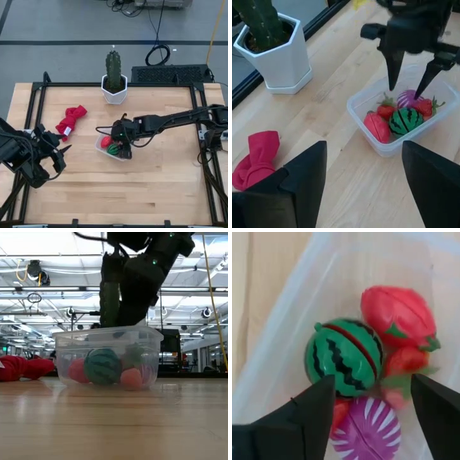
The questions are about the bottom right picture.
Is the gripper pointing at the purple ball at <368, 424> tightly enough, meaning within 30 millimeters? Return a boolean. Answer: false
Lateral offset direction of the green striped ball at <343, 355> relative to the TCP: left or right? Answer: Pretty sure it's left.
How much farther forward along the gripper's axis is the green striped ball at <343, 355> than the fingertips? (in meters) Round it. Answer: Close to 0.03 meters.
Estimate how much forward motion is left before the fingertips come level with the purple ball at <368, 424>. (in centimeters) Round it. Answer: That'd be 2 centimeters.
